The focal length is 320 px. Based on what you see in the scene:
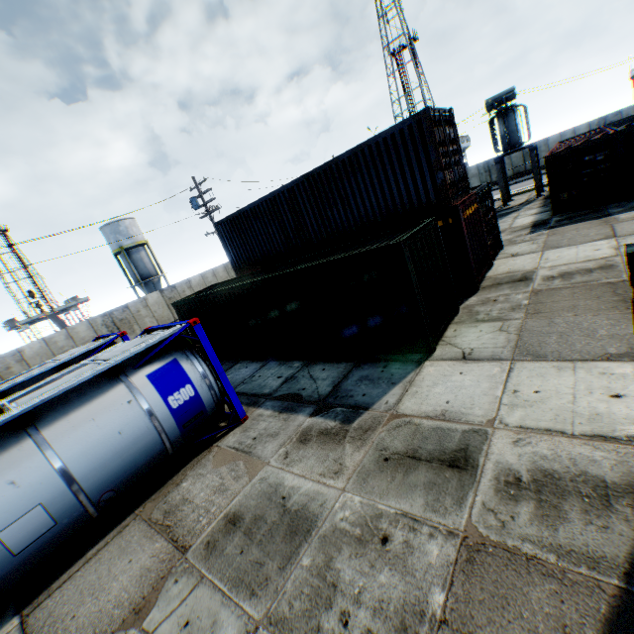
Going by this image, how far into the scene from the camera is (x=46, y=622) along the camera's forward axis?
16.2 ft

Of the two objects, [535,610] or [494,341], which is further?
[494,341]

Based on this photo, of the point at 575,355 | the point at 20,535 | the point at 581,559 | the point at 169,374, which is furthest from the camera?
the point at 169,374

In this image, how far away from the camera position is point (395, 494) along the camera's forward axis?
4.77 metres

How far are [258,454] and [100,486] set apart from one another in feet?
9.78

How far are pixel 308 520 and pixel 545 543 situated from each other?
307 cm

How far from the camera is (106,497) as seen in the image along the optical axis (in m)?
6.17

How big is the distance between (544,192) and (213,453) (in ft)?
92.7

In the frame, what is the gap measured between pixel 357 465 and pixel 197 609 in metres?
2.98

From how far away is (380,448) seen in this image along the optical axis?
576cm

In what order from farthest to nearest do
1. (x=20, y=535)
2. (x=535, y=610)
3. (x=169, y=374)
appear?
(x=169, y=374) > (x=20, y=535) > (x=535, y=610)

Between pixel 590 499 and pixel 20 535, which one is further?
pixel 20 535

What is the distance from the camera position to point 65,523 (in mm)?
5652

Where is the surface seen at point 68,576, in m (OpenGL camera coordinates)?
(-4.42, -4.61, -5.64)

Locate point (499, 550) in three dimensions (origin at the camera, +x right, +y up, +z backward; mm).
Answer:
(2091, -2669, -3627)

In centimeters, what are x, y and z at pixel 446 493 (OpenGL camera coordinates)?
(183, -251, -449)

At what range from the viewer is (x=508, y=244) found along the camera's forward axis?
48.3 feet

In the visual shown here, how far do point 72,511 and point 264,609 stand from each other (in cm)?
415

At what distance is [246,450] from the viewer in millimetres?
7219

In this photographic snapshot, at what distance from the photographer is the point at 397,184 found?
433 inches

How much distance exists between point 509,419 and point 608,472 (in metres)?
1.41

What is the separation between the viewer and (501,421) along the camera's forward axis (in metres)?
5.32
